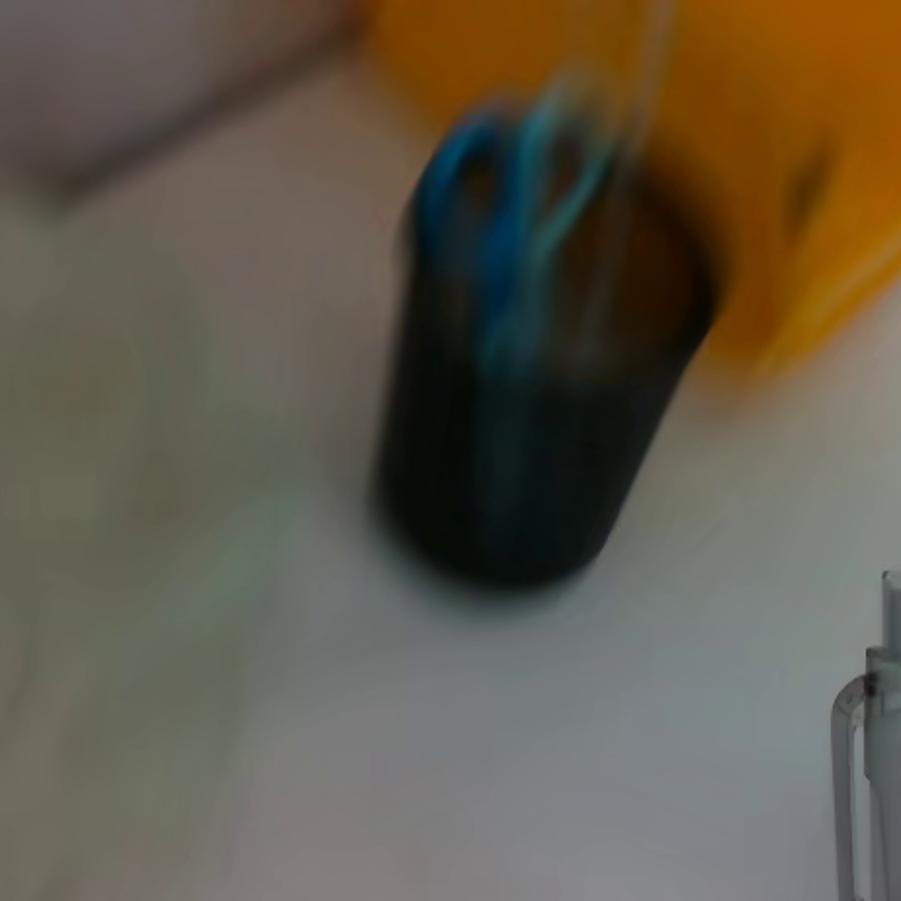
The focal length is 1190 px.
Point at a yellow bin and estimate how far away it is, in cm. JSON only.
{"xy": [829, 165], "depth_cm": 33.6}
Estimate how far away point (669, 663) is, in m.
0.352
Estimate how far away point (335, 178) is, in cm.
41.0
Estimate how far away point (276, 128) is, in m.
0.414
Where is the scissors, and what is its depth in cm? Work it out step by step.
Pixel: (513, 235)
Opposite edges: (419, 189), (561, 245)
Span in pixels = √((561 - 419)² + (245 - 189)²) = 153 px
Real span ≈ 3.6 cm
Depth = focal length × real span / span in pixels = 1190 × 3.6 / 153 = 28.0 cm
